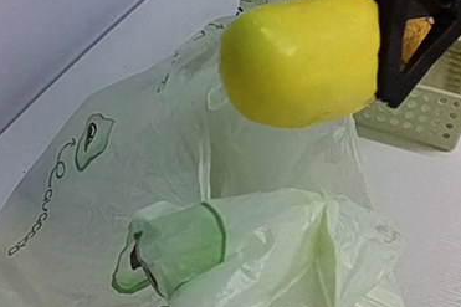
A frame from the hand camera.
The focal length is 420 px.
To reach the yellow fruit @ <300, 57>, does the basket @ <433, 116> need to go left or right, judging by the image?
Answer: Left.
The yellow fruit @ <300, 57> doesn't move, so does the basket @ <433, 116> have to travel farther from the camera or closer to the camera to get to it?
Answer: Closer.
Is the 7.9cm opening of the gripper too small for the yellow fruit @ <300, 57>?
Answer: No.
